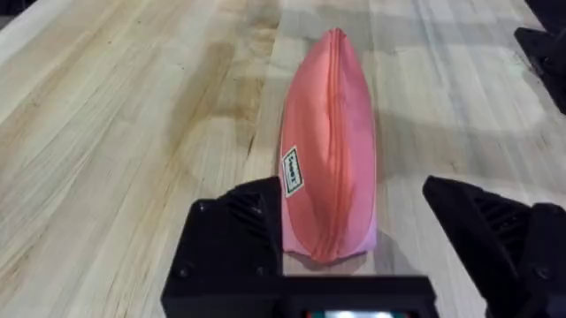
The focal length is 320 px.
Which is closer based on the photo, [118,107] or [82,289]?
[82,289]

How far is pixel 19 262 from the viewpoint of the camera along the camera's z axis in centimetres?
22.9

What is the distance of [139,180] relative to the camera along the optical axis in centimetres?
28.0

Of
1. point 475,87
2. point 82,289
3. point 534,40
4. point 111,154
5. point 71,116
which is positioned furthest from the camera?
point 534,40

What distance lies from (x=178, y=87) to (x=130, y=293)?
0.717 feet

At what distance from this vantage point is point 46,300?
0.217 metres

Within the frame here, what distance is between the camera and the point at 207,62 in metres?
0.390

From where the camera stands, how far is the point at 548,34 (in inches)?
21.01

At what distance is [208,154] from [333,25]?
299 millimetres

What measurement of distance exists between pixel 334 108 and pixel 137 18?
0.335 meters

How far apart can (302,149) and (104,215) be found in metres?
0.166

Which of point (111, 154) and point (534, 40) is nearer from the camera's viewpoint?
point (111, 154)

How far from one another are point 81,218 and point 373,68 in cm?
36.8

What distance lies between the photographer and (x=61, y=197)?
26.3 cm

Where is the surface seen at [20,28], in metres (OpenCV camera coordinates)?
(-0.311, -0.160, 0.385)

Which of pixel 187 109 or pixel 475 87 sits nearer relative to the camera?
pixel 187 109

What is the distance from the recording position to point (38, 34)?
384 mm

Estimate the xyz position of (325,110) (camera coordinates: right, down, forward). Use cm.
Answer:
(3.3, -3.7, 23.3)

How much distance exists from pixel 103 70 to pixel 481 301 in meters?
0.428

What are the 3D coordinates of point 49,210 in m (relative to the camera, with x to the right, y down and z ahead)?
(-0.182, 0.038, 0.255)

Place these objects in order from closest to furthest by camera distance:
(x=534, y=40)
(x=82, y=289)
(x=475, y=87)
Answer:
1. (x=82, y=289)
2. (x=475, y=87)
3. (x=534, y=40)

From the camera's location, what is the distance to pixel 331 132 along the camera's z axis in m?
0.220

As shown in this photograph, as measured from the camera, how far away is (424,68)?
440 millimetres
